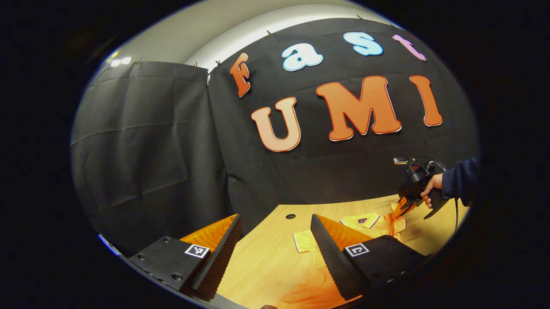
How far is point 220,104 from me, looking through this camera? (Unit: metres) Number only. 0.897
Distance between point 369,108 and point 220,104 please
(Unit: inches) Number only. 37.7
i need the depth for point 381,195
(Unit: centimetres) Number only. 56.3
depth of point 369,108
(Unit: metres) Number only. 0.483
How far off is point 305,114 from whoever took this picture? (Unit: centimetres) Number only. 65.3
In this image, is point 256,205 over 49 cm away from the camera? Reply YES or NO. YES.
